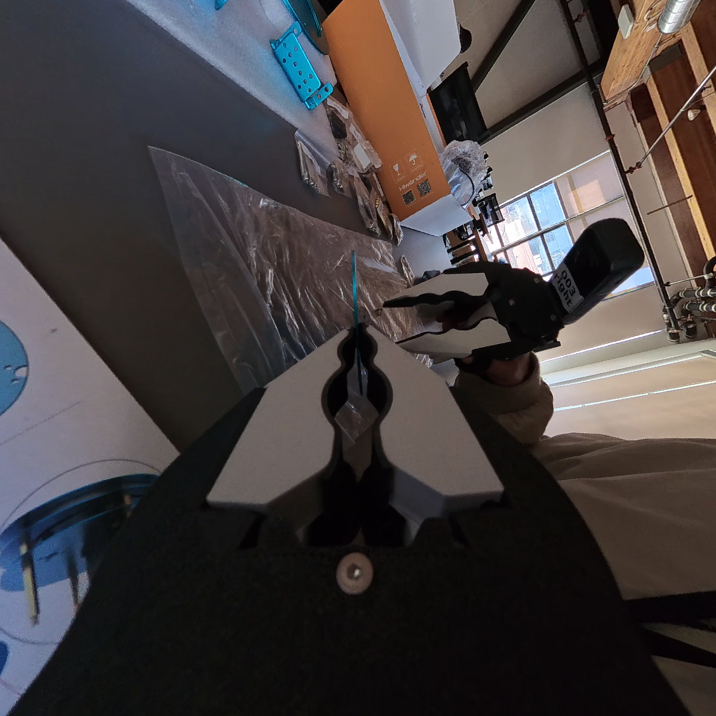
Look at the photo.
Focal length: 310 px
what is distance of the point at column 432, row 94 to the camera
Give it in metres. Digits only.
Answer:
1.978
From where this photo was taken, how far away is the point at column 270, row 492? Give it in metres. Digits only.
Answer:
0.066
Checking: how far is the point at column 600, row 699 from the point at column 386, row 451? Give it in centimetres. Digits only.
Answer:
4.8
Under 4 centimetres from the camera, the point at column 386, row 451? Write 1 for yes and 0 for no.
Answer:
0
